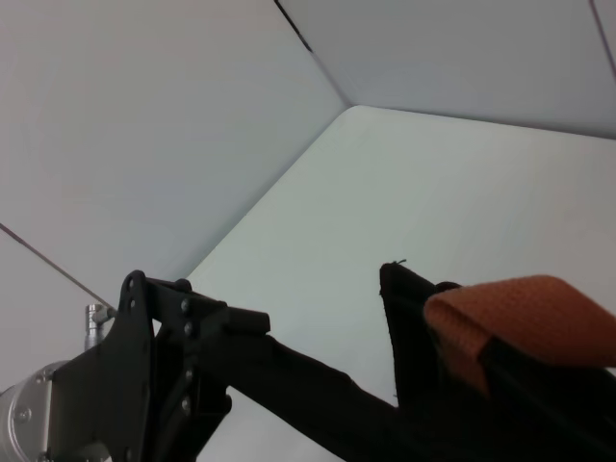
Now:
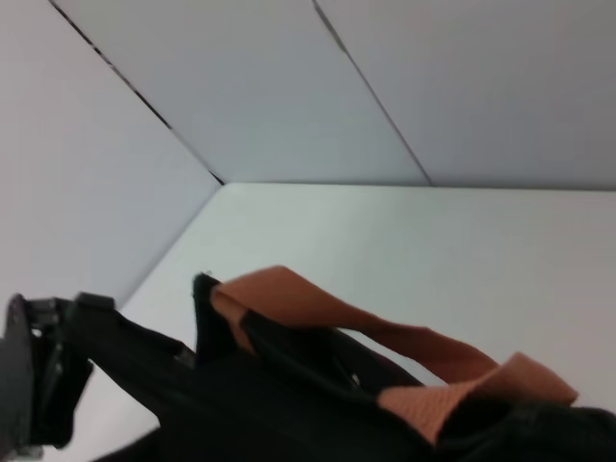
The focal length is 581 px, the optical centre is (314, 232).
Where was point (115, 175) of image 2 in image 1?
[233, 86]
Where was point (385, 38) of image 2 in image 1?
out of view
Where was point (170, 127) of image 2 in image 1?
[298, 34]
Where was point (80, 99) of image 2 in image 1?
out of view
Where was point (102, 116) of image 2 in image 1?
[226, 16]
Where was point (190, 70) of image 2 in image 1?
out of view
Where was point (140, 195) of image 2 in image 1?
[257, 111]
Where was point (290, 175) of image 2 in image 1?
[436, 105]
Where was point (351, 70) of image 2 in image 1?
out of view
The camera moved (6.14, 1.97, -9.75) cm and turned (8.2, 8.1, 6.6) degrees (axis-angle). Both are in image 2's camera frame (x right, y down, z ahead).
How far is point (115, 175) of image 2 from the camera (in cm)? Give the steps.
In image 1: (233, 86)
Lens distortion: small
With the camera's turn undone = (233, 86) rotated by (-8.2, -8.1, -6.6) degrees = (138, 184)
Parallax in x = 138 − 115 = 23 px
Pixels from centre = 138 − 314 = -176 px
Depth = (focal length × move right − pixels from centre × move ahead) / parallax = (581 × 6.14 − (-176) × (-9.75)) / 23 = (3567.34 − 1716) / 23 = 1851.34 / 23 = 80.5 cm
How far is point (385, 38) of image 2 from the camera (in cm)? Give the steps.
In image 1: out of view, so can't triangulate
Depth by eye ≈ 45.3 cm
